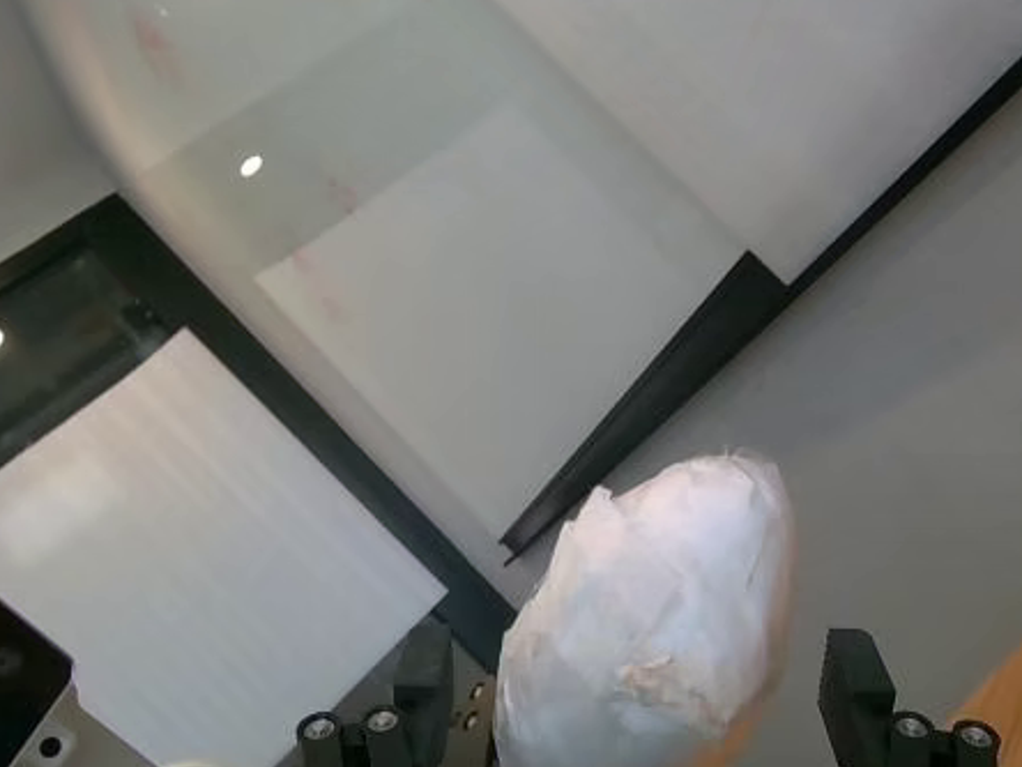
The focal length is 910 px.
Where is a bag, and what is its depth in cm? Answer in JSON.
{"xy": [647, 641], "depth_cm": 12.5}
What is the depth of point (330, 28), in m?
0.991
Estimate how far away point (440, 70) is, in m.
0.890
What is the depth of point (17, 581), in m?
2.134
